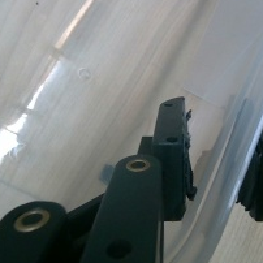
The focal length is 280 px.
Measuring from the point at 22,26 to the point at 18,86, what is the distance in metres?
0.036

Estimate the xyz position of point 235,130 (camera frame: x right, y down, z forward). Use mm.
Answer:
(31, 0, 81)

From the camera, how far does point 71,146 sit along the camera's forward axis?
0.549 ft

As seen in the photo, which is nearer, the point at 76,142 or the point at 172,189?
the point at 172,189

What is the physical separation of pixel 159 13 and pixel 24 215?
0.152m

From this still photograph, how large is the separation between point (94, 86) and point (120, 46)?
3.0 cm

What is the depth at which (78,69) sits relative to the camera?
0.174 metres

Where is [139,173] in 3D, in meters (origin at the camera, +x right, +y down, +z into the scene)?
(0.002, 0.011, 0.076)

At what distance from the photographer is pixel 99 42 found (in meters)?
0.177

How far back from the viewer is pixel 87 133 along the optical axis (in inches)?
6.61

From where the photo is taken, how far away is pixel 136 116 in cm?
16.9

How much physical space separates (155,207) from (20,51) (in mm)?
147

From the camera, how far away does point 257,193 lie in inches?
3.20

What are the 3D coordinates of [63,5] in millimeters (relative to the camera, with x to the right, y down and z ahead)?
(-40, -76, 181)

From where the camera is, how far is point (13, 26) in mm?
179

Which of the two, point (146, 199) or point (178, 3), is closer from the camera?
point (146, 199)

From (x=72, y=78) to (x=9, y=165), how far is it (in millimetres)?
58

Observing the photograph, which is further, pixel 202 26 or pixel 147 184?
pixel 202 26

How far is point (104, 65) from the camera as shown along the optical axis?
174 mm

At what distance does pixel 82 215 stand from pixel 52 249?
15 mm

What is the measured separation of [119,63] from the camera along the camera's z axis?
0.174 m
